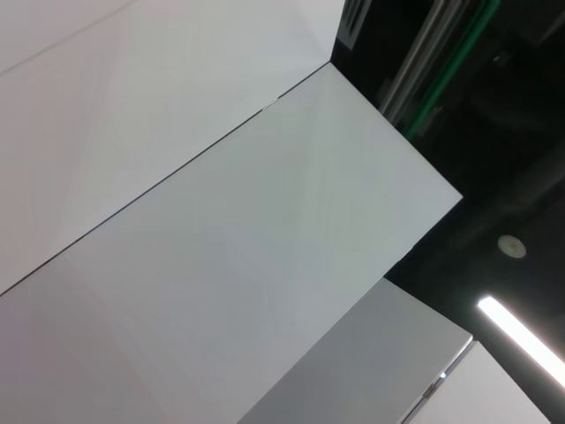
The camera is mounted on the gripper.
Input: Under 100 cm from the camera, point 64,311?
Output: Yes.
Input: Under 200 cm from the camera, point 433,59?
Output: No.
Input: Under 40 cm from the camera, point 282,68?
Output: No.
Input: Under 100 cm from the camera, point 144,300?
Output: Yes.
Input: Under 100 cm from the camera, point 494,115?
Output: No.
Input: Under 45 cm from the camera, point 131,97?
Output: No.
